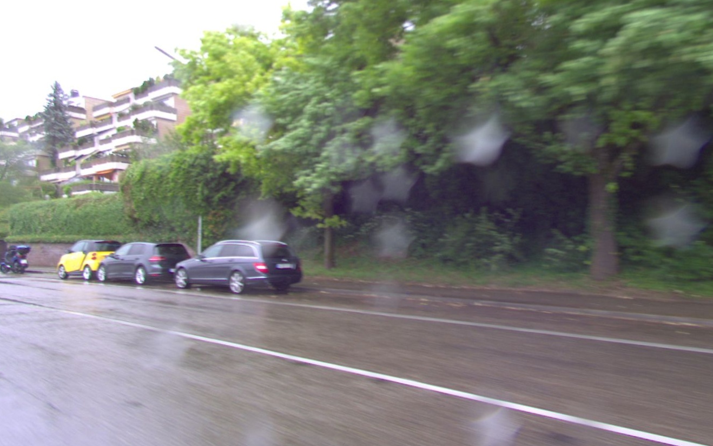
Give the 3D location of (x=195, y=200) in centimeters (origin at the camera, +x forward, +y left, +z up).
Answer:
(2320, 675, 92)

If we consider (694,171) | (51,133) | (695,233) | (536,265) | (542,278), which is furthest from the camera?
(51,133)

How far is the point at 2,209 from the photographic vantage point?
41.4 metres

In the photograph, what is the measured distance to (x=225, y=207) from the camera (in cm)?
2342

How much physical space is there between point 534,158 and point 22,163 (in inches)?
2671

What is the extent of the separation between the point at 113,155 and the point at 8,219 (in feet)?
63.9

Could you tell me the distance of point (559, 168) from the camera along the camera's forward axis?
13526mm

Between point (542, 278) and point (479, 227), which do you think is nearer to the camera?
point (542, 278)

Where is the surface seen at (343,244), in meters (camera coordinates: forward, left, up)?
(23.83, 0.52, -0.92)

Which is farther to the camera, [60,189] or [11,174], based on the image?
[11,174]

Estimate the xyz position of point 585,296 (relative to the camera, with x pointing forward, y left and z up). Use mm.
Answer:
(12698, -5536, -1722)

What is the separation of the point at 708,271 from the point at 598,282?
96.6 inches

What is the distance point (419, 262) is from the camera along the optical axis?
1984 cm

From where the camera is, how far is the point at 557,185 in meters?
15.5

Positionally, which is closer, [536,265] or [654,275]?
[654,275]

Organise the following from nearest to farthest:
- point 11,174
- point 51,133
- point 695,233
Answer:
1. point 695,233
2. point 11,174
3. point 51,133

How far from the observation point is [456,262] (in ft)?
61.4

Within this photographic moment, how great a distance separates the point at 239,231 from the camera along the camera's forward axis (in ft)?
77.2

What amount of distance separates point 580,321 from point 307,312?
16.8 ft

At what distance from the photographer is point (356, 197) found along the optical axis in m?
32.0

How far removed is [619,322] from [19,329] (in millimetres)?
10215

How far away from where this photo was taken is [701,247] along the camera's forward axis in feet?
42.8

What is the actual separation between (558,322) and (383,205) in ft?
53.7
